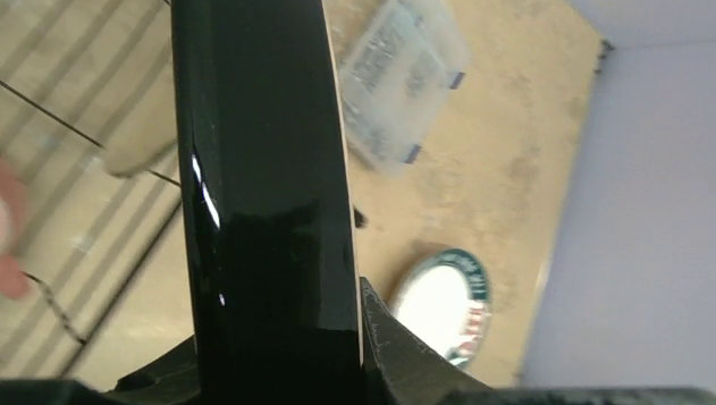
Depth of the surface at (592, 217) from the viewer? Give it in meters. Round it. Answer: approximately 0.93 meters
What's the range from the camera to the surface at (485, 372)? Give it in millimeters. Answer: approximately 842 millimeters
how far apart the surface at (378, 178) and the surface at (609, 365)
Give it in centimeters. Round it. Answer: approximately 56 centimeters
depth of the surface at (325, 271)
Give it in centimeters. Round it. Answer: approximately 8 centimeters
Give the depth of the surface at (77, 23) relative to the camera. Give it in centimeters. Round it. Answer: approximately 39 centimeters
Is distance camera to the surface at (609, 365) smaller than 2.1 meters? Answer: yes
